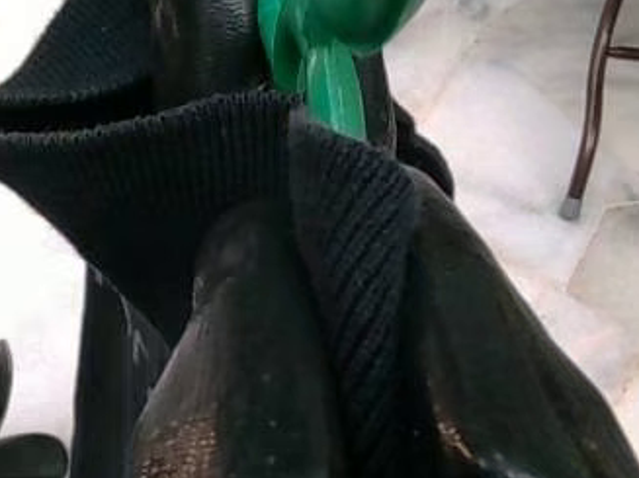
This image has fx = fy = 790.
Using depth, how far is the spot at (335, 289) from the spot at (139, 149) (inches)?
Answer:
1.4 inches
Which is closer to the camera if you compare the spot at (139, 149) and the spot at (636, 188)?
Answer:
The spot at (139, 149)
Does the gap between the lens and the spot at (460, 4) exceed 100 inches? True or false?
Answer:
False
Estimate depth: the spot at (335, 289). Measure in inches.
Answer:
2.5 inches
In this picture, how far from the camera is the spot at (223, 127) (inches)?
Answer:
3.3 inches
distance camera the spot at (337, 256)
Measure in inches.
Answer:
2.6 inches
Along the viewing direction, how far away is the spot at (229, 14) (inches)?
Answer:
3.9 inches
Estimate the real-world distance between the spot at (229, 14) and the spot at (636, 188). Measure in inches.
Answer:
45.9 inches
